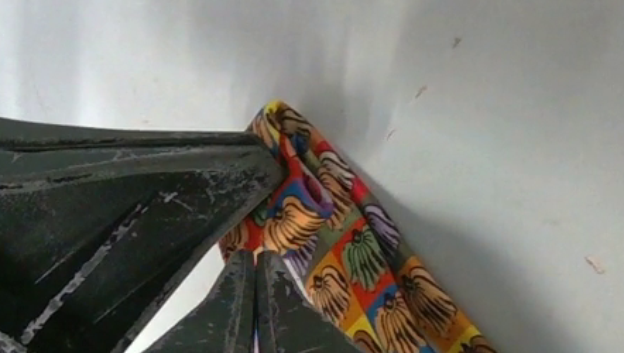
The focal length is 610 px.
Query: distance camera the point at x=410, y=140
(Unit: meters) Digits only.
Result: 0.160
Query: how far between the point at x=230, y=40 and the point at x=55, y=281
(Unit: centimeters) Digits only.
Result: 9.6
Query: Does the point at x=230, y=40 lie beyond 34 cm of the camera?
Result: No
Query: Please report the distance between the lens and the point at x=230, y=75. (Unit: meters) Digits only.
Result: 0.204
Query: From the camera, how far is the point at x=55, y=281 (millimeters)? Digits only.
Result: 149
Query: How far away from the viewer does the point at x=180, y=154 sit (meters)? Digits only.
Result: 0.153
